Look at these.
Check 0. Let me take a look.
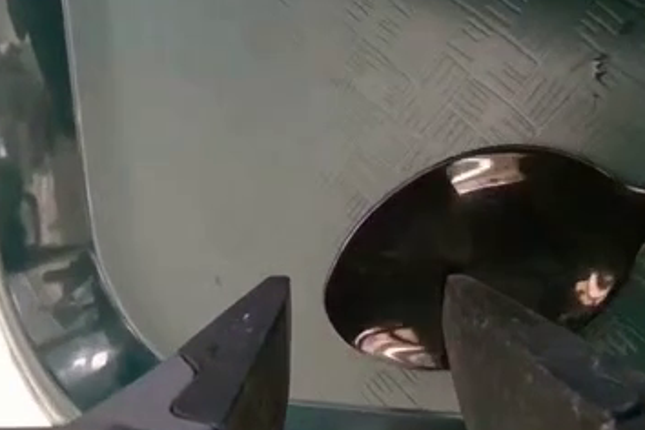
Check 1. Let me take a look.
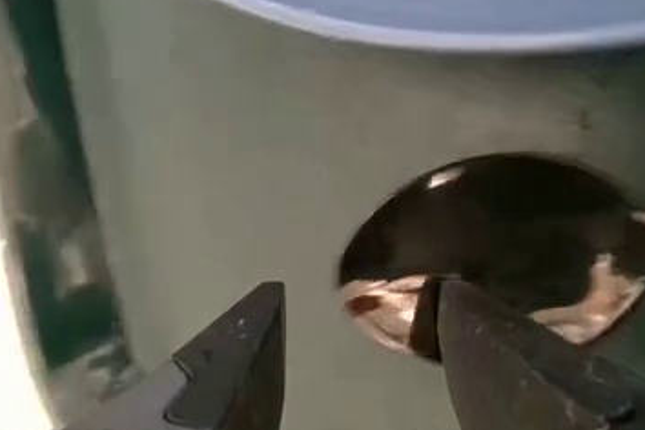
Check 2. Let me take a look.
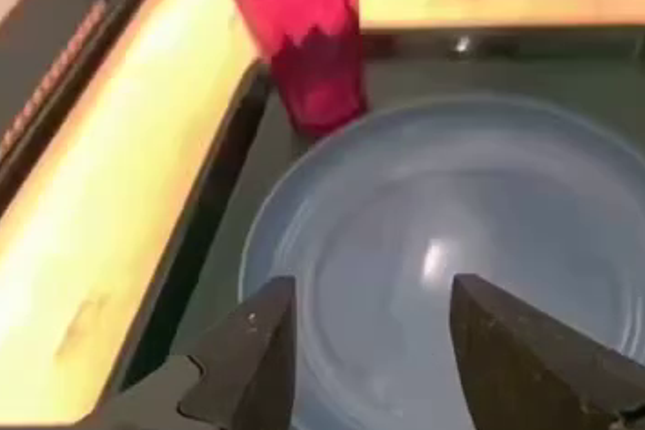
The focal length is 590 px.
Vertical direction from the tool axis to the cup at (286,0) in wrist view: up
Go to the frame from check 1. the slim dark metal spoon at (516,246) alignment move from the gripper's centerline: 2.9 centimeters to the right / 0.8 centimeters up
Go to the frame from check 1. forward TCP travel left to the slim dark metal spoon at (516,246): 1.2 centimeters
